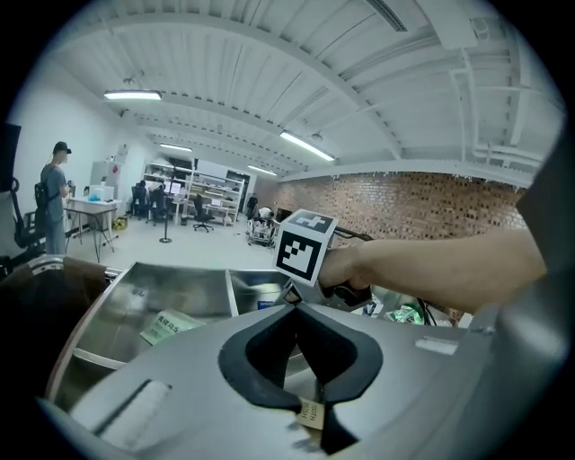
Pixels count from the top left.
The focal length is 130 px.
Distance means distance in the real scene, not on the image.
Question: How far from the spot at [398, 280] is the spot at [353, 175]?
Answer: Around 3.12 meters.

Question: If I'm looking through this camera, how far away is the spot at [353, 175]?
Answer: The camera is 2.67 meters from the spot at [353, 175].

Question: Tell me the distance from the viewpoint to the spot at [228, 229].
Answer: I'd estimate 4.42 meters.

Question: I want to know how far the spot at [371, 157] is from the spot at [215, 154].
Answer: My estimate is 4.48 meters.

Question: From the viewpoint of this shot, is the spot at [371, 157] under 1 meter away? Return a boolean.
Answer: false

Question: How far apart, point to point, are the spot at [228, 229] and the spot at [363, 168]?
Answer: 4.30 meters or so.

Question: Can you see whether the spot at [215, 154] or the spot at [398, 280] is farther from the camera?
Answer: Looks like the spot at [215, 154].

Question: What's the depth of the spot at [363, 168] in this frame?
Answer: Depth: 2.45 meters.

